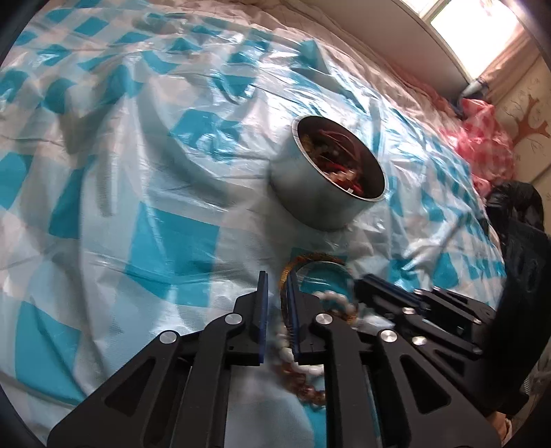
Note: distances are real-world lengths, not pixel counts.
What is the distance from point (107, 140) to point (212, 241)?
9.5cm

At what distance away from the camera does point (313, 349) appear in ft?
0.214

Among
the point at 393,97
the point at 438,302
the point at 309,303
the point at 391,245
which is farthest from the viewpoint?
the point at 393,97

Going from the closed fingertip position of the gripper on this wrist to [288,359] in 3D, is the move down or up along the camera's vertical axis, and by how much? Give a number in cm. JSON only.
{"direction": "down", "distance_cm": 4.3}

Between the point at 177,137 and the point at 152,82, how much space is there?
0.272 ft

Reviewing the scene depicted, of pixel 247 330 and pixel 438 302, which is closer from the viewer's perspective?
pixel 247 330

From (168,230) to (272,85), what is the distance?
0.243m

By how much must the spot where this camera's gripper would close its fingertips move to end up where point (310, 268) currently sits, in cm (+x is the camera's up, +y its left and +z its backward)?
(0.2, -2.7, -2.4)

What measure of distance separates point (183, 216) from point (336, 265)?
122 millimetres

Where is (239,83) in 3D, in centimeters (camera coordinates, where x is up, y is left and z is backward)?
(17.5, 4.3, -21.9)

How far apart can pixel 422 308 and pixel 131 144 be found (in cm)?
23.0

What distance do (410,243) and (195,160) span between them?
0.240 metres

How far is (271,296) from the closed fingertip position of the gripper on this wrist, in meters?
0.012

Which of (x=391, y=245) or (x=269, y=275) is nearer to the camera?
(x=269, y=275)

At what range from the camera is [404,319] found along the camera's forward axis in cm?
9.4

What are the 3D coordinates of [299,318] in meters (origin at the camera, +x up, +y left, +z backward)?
(-0.038, -0.010, -0.080)

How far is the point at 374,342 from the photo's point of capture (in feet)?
0.213

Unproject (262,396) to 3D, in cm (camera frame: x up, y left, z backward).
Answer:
(-9.2, 0.6, -8.6)

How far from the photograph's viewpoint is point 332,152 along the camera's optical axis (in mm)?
210

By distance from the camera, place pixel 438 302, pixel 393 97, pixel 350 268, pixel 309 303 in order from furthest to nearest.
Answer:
pixel 393 97 > pixel 350 268 > pixel 438 302 > pixel 309 303

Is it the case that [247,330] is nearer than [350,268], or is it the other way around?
[247,330]

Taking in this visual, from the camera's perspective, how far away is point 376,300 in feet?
0.421

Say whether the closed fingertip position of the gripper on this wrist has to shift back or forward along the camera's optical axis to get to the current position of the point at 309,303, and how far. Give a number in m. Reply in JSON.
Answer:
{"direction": "back", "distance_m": 0.039}

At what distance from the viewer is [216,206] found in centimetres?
13.9

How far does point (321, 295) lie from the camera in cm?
14.4

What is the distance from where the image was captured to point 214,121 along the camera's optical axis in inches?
6.69

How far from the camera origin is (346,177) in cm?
18.2
